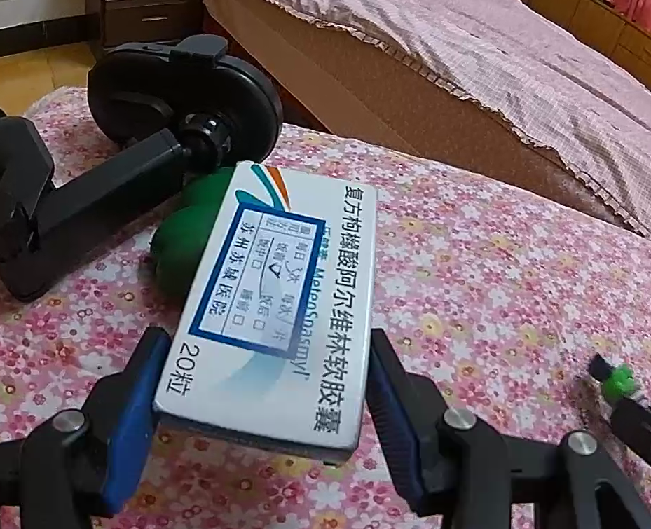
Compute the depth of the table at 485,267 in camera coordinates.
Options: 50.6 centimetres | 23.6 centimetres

23.6 centimetres

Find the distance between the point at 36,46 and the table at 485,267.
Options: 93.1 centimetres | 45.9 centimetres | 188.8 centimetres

188.8 centimetres

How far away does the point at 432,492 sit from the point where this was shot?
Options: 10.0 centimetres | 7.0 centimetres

7.0 centimetres

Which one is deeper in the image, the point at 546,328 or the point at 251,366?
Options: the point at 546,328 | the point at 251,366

the point at 546,328

